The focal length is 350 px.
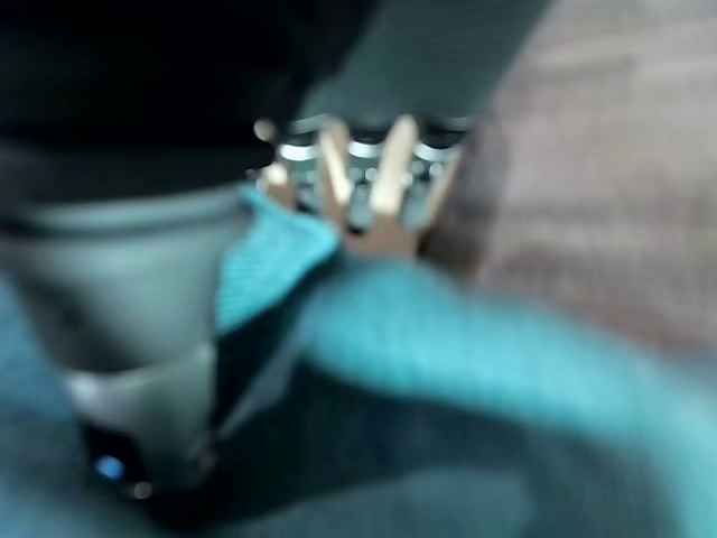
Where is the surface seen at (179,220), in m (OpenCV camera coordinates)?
(-0.028, -0.011, 0.061)

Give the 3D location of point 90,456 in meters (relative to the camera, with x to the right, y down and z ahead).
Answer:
(-0.053, 0.036, 0.075)

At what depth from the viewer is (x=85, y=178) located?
0.053 meters

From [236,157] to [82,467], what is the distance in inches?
3.00

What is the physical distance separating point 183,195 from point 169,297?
0.027 meters

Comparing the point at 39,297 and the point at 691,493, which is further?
the point at 691,493

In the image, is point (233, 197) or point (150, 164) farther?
point (233, 197)

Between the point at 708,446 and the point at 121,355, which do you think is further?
the point at 708,446

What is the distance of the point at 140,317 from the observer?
0.070 meters

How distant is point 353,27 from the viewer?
81mm

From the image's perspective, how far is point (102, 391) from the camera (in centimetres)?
7.2

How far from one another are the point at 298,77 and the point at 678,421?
14.4 centimetres

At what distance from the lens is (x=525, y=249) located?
393 mm

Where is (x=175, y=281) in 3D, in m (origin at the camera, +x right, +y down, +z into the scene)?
(-0.036, -0.001, 0.076)

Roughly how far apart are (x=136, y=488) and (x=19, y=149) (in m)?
0.075

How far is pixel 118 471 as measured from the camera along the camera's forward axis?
0.259 ft

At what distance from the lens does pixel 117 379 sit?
7.2cm

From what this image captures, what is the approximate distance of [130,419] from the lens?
7.4 centimetres

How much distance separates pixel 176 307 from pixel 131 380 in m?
0.018

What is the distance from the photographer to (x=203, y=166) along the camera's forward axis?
6.2 centimetres

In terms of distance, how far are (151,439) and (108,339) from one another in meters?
0.026
